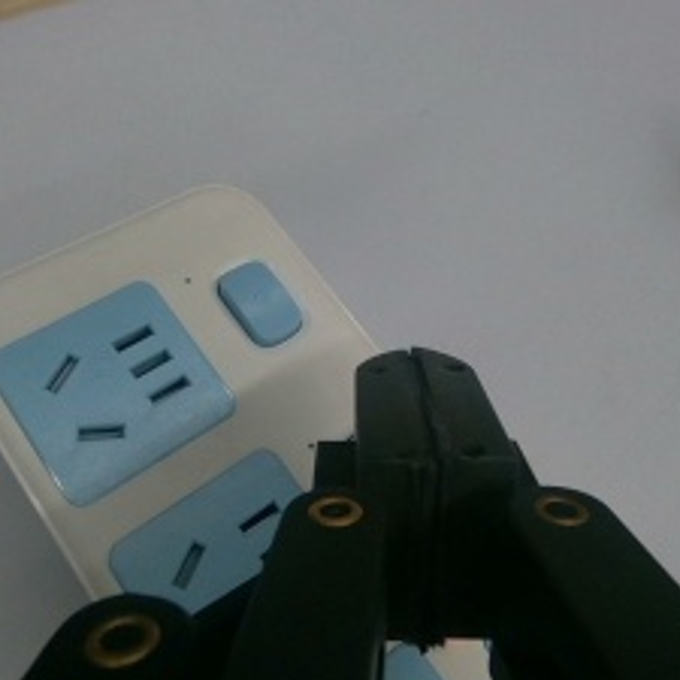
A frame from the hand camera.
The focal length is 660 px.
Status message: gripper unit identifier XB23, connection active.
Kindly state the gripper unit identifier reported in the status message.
The reported gripper unit identifier is XB23.
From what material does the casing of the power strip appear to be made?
Hard plastic
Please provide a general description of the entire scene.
A white power strip with light blue socket panels and a light blue switch lies at an angle on a plain pale surface. A dark gripper with brass-coloured rings at its joints extends from the bottom of the view and covers part of the strip.
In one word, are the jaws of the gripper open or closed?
Closed
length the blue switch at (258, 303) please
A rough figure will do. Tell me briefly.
About 18 mm, I think.
